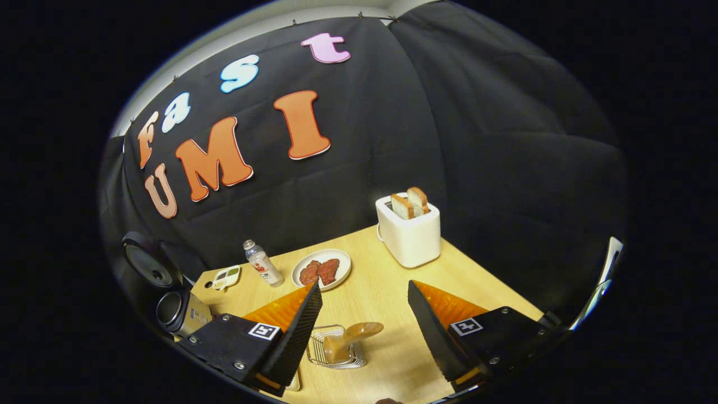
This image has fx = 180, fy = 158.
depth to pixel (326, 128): 24.5 in
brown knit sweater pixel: not visible
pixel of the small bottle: (263, 270)
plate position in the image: (343, 264)
